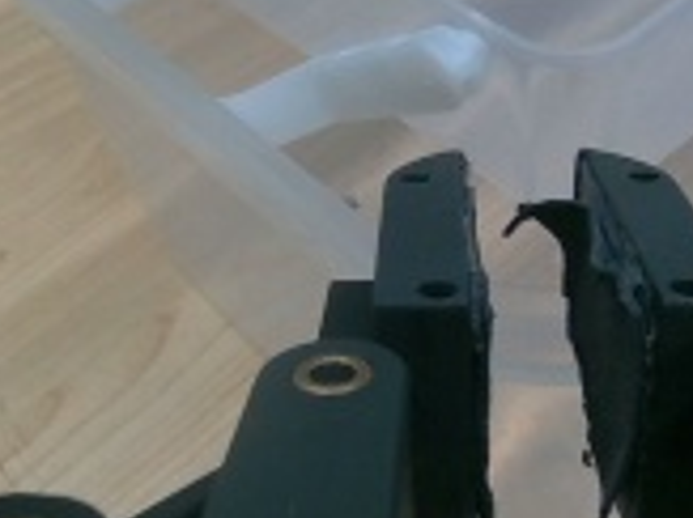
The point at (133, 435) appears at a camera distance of 0.238 m.
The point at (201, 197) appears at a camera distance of 0.220 m.
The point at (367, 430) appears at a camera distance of 0.070 m.
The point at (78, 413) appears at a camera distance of 0.245 m.
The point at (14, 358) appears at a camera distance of 0.261 m.
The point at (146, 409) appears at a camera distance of 0.242 m.
